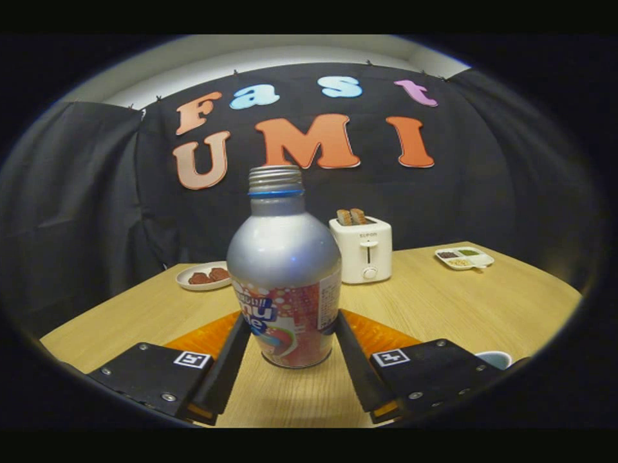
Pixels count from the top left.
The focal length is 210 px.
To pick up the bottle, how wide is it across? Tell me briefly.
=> Measured across, the bottle comes to 61 millimetres.
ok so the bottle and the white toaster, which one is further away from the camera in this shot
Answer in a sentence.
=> Measured from the camera, the farther of the bottle and the white toaster is the white toaster.
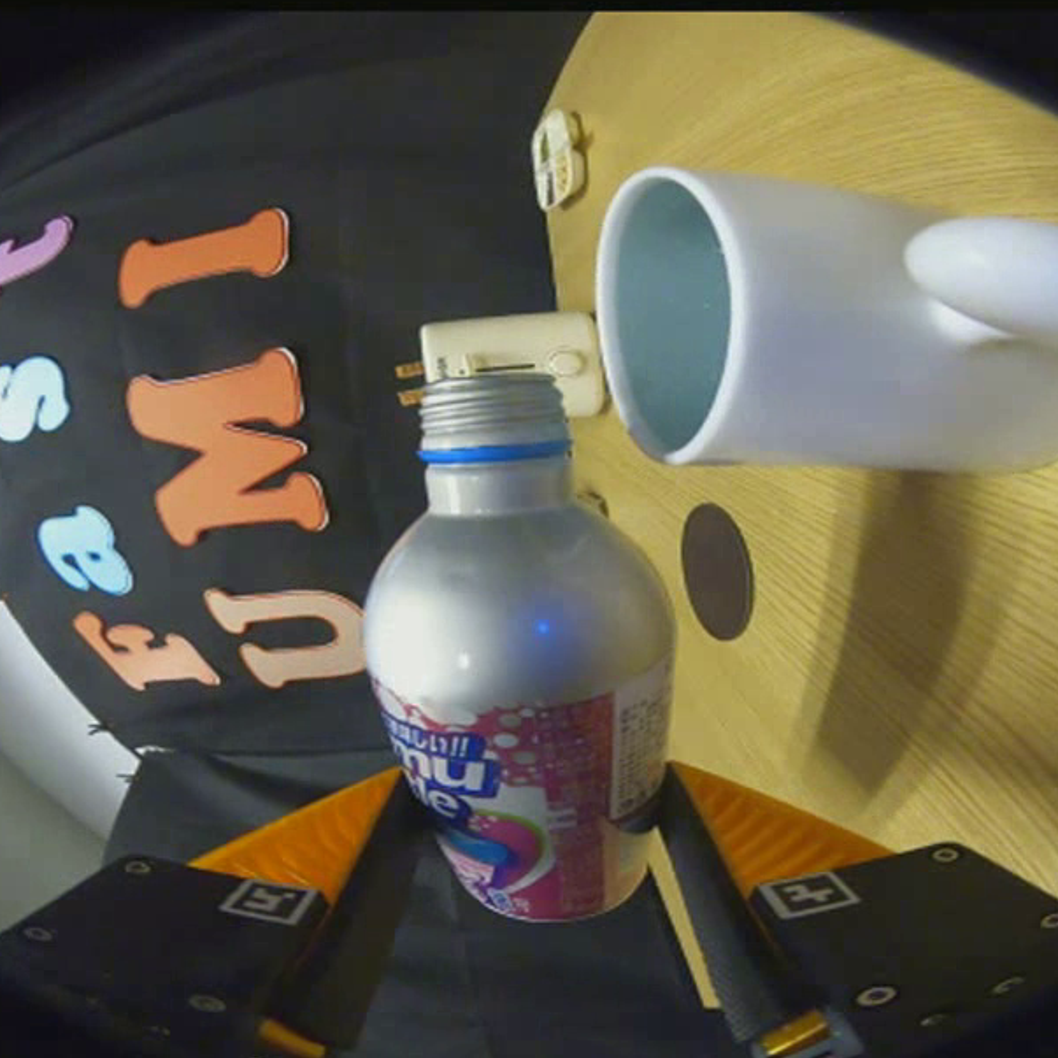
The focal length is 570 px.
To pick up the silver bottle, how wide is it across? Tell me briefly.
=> Measured across, the silver bottle comes to 60 millimetres.
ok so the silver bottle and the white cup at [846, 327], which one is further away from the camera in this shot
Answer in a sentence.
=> Measured from the camera, the farther of the silver bottle and the white cup at [846, 327] is the silver bottle.
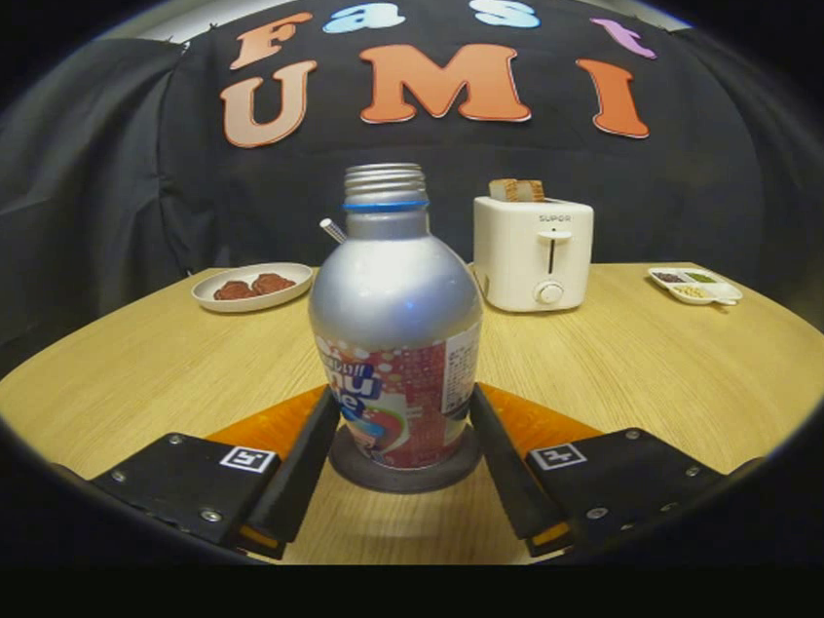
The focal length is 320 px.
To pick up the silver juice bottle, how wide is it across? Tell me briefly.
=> Measured across, the silver juice bottle comes to 61 millimetres.
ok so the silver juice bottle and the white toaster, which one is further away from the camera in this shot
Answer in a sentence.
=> Measured from the camera, the farther of the silver juice bottle and the white toaster is the white toaster.
